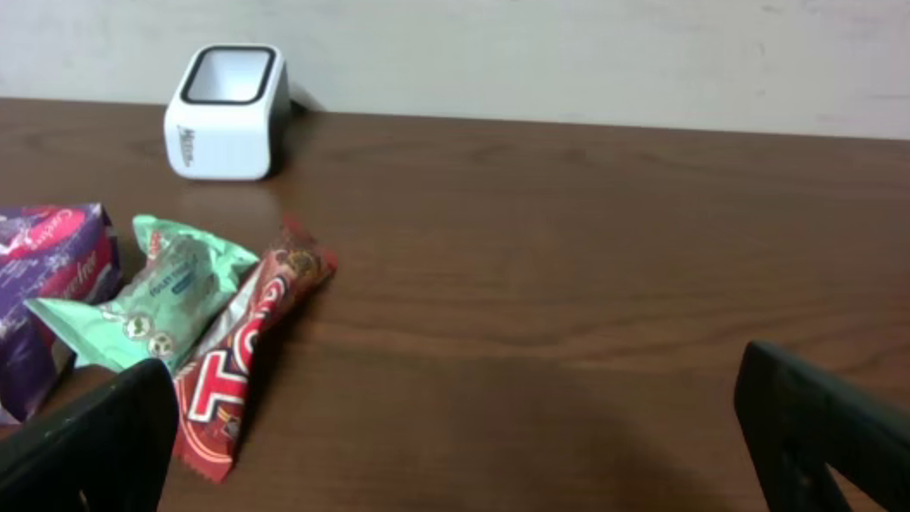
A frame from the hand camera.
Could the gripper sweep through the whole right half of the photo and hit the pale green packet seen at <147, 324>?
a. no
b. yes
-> a
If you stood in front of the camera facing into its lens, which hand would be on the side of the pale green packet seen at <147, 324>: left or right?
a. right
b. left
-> a
